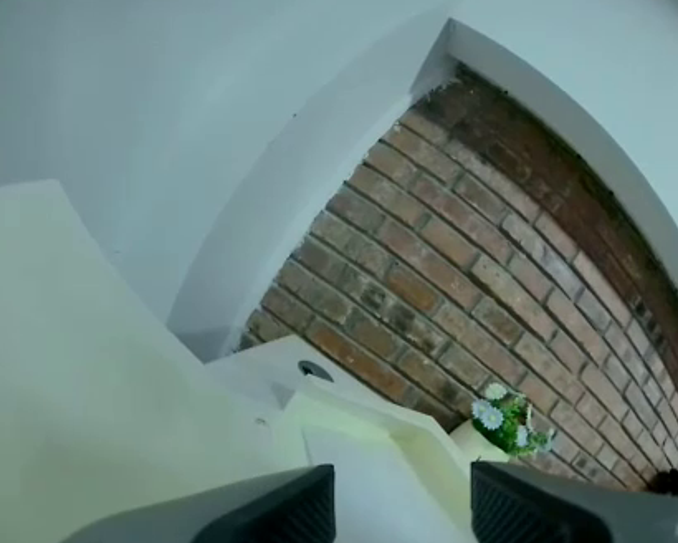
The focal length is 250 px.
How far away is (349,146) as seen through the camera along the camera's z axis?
47.1cm

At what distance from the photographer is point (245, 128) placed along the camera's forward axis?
29.4cm

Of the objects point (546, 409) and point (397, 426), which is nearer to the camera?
point (397, 426)

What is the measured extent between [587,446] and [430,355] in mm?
508

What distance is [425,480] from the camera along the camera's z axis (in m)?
0.229

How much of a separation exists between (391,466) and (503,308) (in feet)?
1.181

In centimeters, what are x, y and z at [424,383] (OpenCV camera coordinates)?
(16.0, 21.2, 42.6)

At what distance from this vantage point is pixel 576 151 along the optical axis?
1.367 feet

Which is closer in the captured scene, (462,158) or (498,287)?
(498,287)

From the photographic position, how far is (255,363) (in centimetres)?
30.9

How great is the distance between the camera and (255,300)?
503 mm

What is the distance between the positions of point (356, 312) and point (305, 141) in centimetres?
29.5

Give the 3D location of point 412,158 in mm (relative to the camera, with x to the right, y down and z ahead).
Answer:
(136, -230, 484)

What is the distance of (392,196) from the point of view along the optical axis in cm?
48.2

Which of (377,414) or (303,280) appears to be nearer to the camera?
(377,414)

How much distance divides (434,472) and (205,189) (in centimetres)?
45.0

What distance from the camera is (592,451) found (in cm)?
31.2

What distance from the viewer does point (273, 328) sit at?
494 millimetres

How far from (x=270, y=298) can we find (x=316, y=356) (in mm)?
150

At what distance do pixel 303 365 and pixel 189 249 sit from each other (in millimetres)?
231

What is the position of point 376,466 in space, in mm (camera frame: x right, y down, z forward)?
(34, 221, 229)
